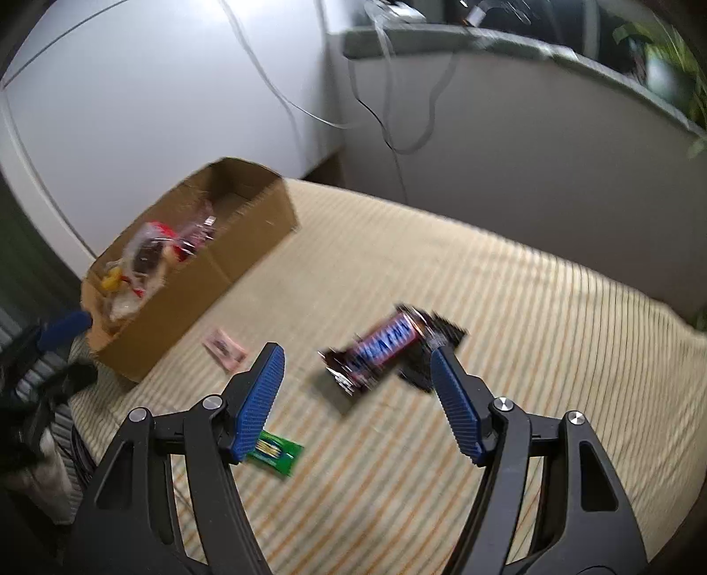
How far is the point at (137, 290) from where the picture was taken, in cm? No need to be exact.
Roughly 21cm.
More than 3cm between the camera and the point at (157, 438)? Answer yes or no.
yes
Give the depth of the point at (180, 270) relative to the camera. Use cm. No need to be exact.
Estimated at 19cm.
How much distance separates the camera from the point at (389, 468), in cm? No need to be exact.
It's 14cm away.
